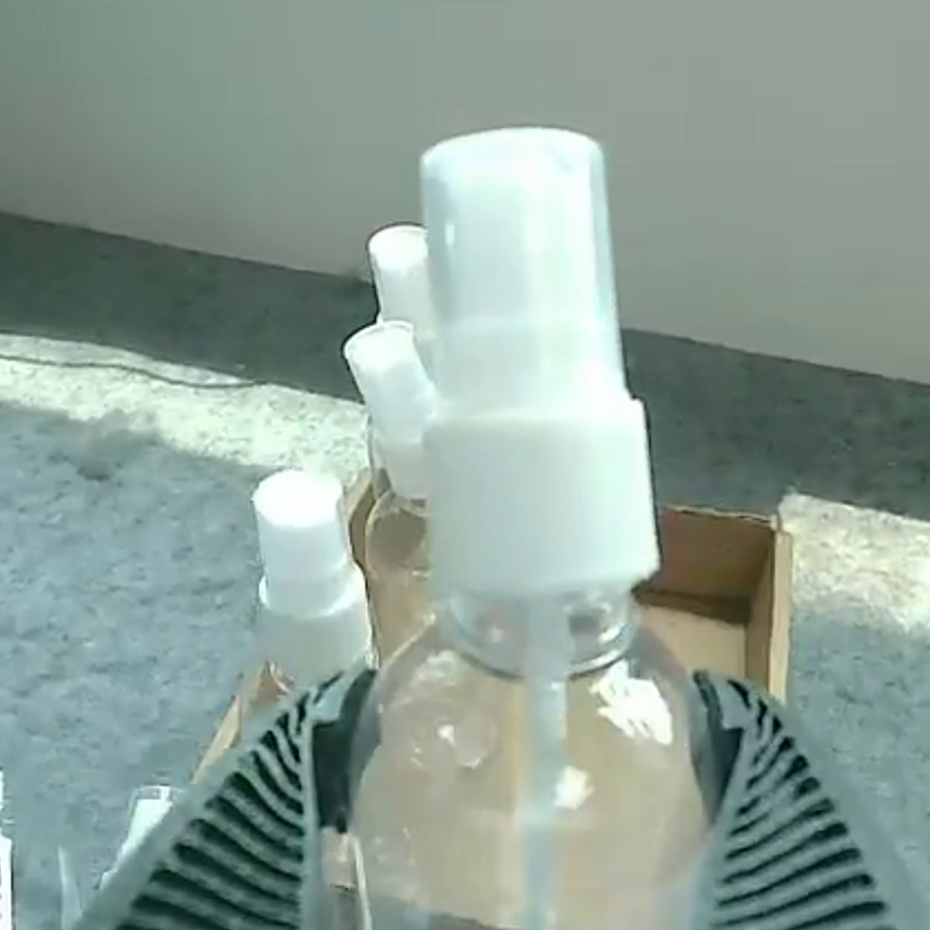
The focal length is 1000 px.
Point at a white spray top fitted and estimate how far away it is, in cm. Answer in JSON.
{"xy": [534, 443], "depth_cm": 9.5}
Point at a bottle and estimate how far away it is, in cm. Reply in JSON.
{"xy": [534, 660], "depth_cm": 10.0}
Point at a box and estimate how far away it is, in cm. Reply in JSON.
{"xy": [716, 601], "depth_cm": 36.4}
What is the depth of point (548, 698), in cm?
10.0
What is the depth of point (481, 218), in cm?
9.4
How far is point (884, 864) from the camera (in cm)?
8.8
